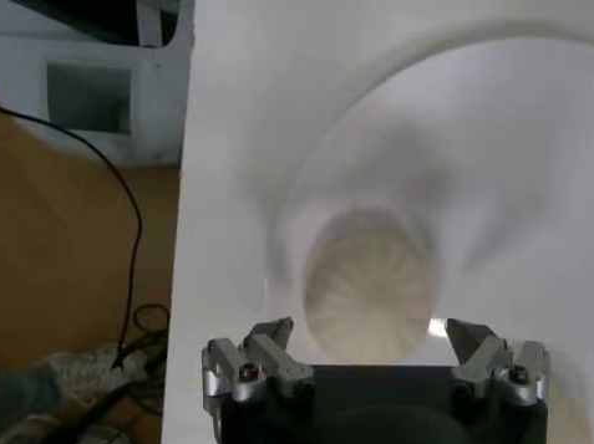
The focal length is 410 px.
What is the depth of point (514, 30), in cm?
26.6
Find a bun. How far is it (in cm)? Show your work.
Location: (367, 285)
Opposite edges: (305, 297), (431, 297)
Span in pixels = 431 - 305 = 126 px
True span ≈ 7.2 cm
Depth = focal length * true span / span in pixels = 410 * 7.2 / 126 = 23.4 cm
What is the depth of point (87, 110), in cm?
79.3
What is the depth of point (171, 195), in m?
1.009
